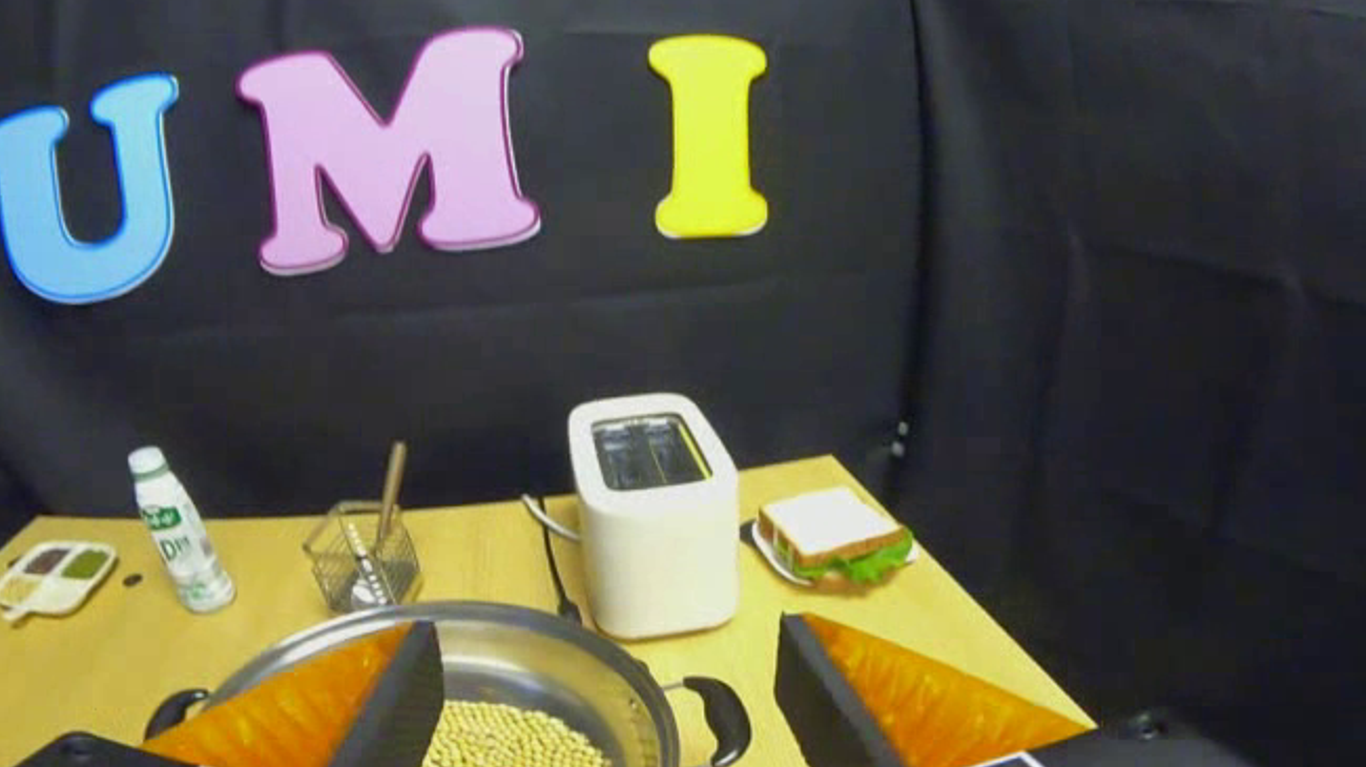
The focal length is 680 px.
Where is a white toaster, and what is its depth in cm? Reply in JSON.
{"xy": [648, 513], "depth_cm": 48.4}
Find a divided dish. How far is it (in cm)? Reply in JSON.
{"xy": [55, 576], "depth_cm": 58.0}
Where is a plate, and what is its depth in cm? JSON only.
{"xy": [766, 551], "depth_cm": 61.4}
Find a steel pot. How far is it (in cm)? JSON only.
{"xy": [536, 673], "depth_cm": 40.8}
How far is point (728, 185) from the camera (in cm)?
89.4
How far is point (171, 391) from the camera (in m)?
0.80
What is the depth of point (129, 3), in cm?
64.4
